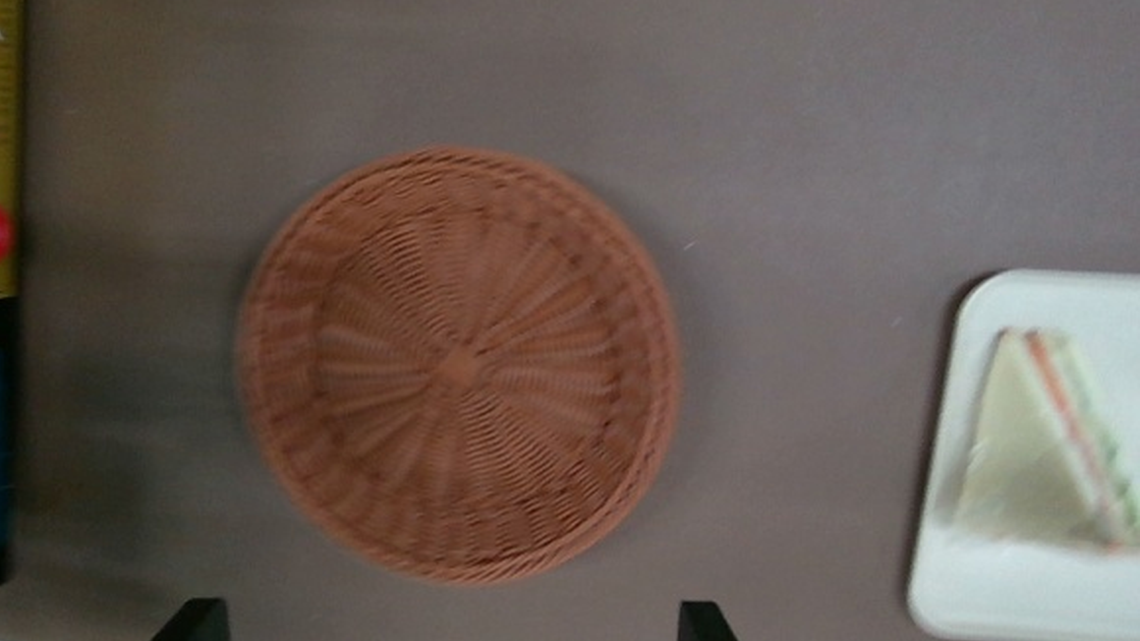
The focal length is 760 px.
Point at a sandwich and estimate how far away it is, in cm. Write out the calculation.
Position in the image: (1042, 447)
Opposite edges: (1045, 544), (1071, 339)
Apparent size = √((1071 − 1045)² + (544 − 339)²) = 207 px
True size ≈ 14.6 cm
Distance = focal length × true size ÷ apparent size = 760 × 14.6 ÷ 207 = 53.6 cm
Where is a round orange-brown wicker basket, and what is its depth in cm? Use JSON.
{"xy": [460, 364], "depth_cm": 54.0}
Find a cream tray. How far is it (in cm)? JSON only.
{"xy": [1023, 606], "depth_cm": 54.7}
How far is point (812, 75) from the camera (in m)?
0.487
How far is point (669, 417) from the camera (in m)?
0.488
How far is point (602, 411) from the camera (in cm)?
53.3
